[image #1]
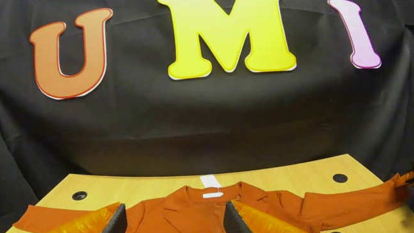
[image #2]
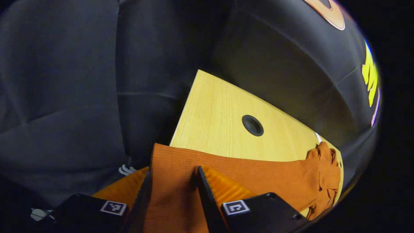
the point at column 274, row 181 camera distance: 16 centimeters.
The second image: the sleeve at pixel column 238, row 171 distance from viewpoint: 15 centimeters.
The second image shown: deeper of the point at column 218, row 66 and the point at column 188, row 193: The point at column 218, row 66.
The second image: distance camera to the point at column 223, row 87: 29 centimeters.
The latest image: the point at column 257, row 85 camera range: 32 centimeters.
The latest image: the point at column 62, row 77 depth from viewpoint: 14 centimeters.
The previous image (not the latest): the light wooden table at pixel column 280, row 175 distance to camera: 55 centimeters.
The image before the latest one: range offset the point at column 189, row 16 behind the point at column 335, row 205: 9 centimeters.
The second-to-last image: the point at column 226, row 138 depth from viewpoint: 55 centimeters.
